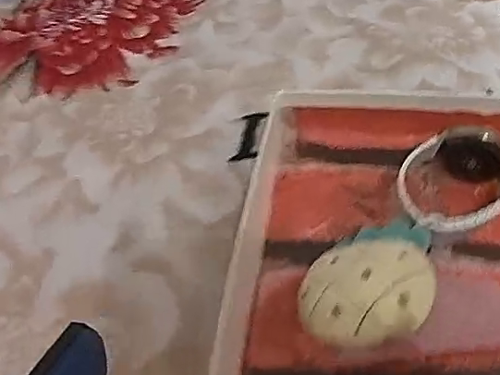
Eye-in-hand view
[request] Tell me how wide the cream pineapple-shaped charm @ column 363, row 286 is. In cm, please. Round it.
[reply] Something like 6 cm.
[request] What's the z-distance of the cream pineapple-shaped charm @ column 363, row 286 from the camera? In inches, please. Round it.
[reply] Estimated at 9 in.
